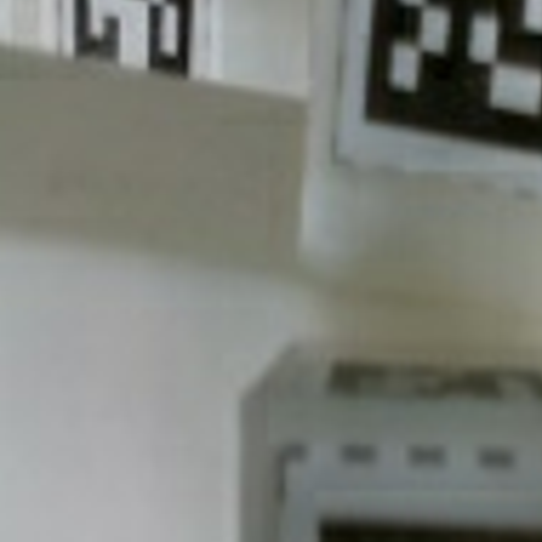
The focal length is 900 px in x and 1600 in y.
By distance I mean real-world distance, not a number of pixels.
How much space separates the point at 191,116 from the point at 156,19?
0.046 metres

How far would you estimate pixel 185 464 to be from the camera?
88 mm

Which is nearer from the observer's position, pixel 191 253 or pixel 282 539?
pixel 282 539

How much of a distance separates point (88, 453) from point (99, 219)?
0.042 ft

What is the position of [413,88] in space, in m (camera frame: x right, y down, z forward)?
(0.013, -0.009, 0.079)

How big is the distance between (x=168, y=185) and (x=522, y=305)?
3.5cm

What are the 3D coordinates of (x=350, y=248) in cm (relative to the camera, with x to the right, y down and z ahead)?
(0.7, -0.1, 8.3)

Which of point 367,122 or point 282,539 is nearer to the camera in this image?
point 282,539

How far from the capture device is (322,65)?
7.9cm

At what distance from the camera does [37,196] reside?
87 mm

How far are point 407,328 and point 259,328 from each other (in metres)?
0.014

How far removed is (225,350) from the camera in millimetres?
85

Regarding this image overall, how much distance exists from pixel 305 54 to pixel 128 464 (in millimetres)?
65

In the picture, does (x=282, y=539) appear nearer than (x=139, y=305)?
Yes

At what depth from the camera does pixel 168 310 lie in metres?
0.084

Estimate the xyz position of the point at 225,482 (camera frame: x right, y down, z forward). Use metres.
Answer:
(-0.004, 0.011, 0.088)

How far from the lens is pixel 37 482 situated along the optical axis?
0.293 ft

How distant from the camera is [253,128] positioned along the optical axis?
3.95 inches

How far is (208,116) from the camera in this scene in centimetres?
10.1

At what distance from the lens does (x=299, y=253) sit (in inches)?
3.36
